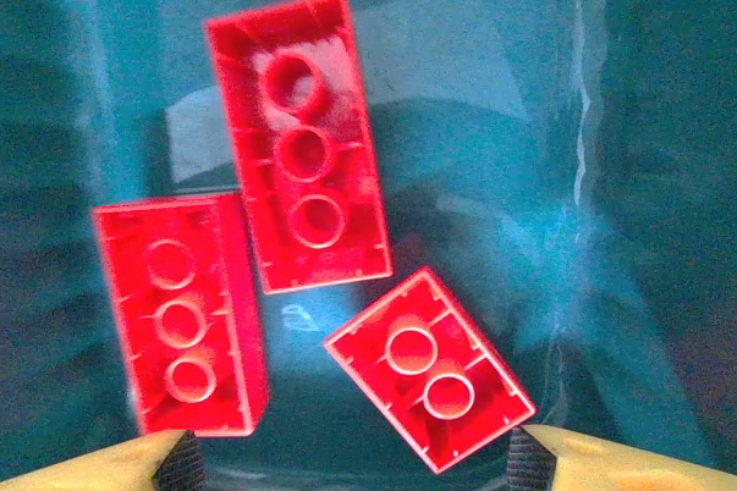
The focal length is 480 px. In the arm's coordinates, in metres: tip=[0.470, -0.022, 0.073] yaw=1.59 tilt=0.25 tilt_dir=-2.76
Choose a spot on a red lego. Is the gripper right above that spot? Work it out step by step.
Red lego: at (412, 351)
Going straight down, the gripper lands at: (364, 383)
Error right in the picture ≈ 0.012 m
Error up in the picture ≈ 0.006 m
Picture right, in the arm's axes = (cos(yaw), sin(yaw)) = (cos(1.59), sin(1.59)) = (-0.019, 1.000)
Picture up, in the arm's axes = (-sin(yaw), cos(yaw)) = (-1.000, -0.019)
Move = error right × picture right + error up × picture up = 0.012 × (-0.019, 1.000) + 0.006 × (-1.000, -0.019) = (-0.006, 0.012) m
New position = tip + move = (0.470, -0.022) + (-0.006, 0.012) = (0.464, -0.010) m
Length of the move = √((-0.006)² + 0.012²) = 0.013 m
Lined up (within 0.02 m)? 0.013 < 0.02, so yes
